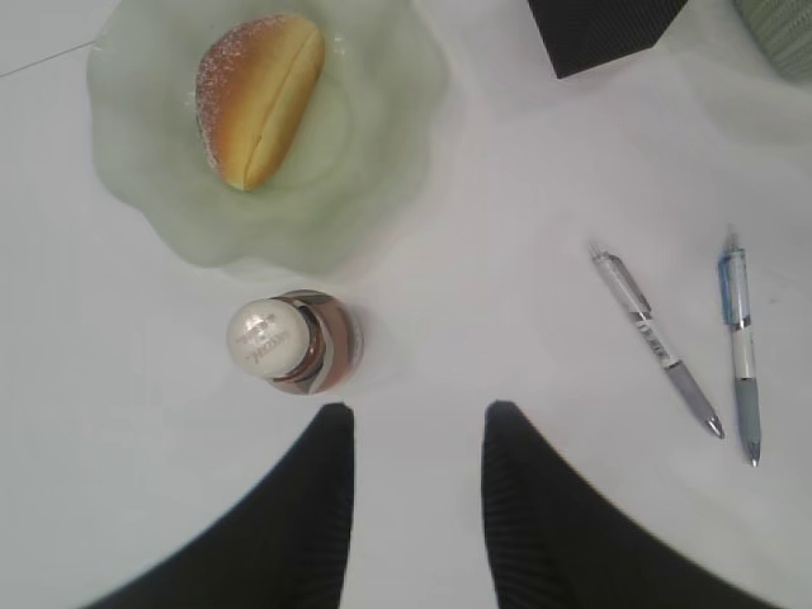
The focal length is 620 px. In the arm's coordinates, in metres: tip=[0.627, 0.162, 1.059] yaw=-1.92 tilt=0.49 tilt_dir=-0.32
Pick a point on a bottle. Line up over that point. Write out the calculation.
Bottle: pixel (297, 339)
Where the gripper would land: (418, 385)
Error right in the picture ~ -0.048 m
Error up in the picture ~ 0.024 m
Picture right, in the arm's axes = (cos(yaw), sin(yaw)) = (cos(-1.92), sin(-1.92)) = (-0.342, -0.940)
Picture up, in the arm's axes = (-sin(yaw), cos(yaw)) = (0.940, -0.342)
Move = error right * picture right + error up * picture up = -0.048 * (-0.342, -0.940) + 0.024 * (0.940, -0.342) = (0.039, 0.037) m
Target = tip + move = (0.627, 0.162) + (0.039, 0.037) = (0.666, 0.199) m
Distance to move = sqrt(0.039**2 + 0.037**2) = 0.054 m
Lined up before moving (within 0.02 m)? 0.054 >= 0.02, so no
